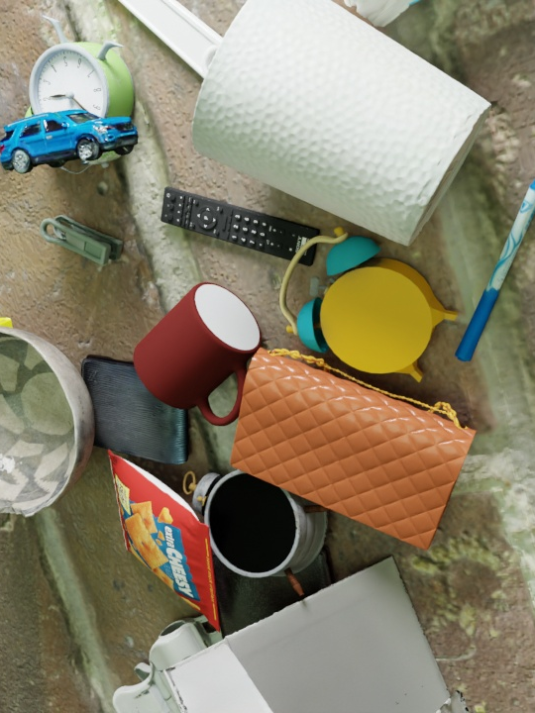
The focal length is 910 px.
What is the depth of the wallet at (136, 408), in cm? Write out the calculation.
Edge pixels: (130, 362), (130, 456)
Physical span ~ 8.7 cm
Span in the image = 456 - 362 = 94 px
Depth = focal length * physical span / span in the image = 910 * 8.7 / 94 = 84.2 cm
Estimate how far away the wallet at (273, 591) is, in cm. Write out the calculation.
Edge pixels: (216, 591), (333, 578)
Physical span ~ 10.8 cm
Span in the image = sqrt((333 - 216)**2 + (591 - 578)**2) = 118 px
Depth = focal length * physical span / span in the image = 910 * 10.8 / 118 = 83.3 cm
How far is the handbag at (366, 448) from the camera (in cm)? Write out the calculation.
Edge pixels: (240, 403), (453, 488)
Physical span ~ 18.0 cm
Span in the image = sqrt((453 - 240)**2 + (488 - 403)**2) = 229 px
Depth = focal length * physical span / span in the image = 910 * 18.0 / 229 = 71.5 cm
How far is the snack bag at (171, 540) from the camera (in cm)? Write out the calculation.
Edge pixels: (109, 452), (218, 631)
Physical span ~ 19.2 cm
Span in the image = sqrt((218 - 109)**2 + (631 - 452)**2) = 210 px
Depth = focal length * physical span / span in the image = 910 * 19.2 / 210 = 83.2 cm
